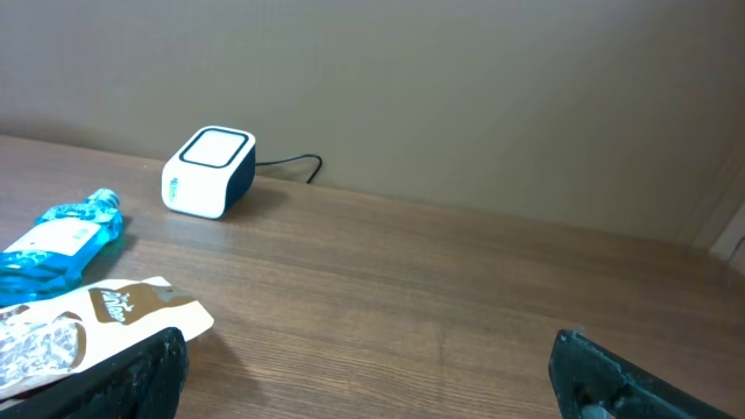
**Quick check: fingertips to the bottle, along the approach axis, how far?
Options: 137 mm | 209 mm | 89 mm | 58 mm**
209 mm

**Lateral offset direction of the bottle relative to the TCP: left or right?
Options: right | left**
left

